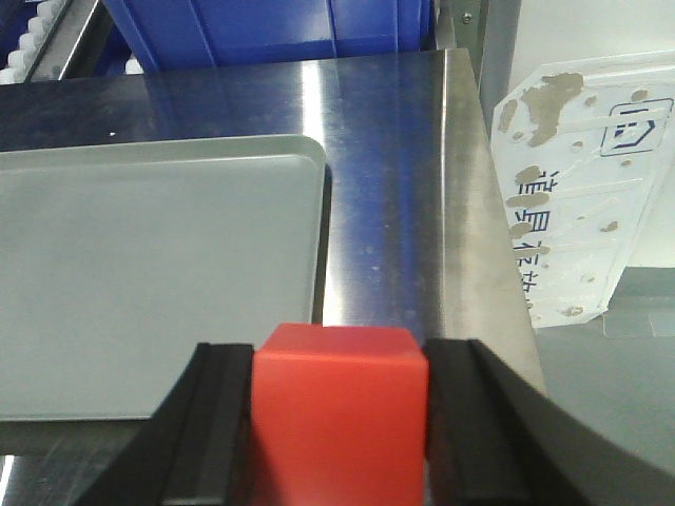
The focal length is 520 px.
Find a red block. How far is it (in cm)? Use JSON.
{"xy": [339, 395], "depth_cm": 9.5}
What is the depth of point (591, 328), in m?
1.17
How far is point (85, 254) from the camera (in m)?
0.39
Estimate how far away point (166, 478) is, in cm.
7.2
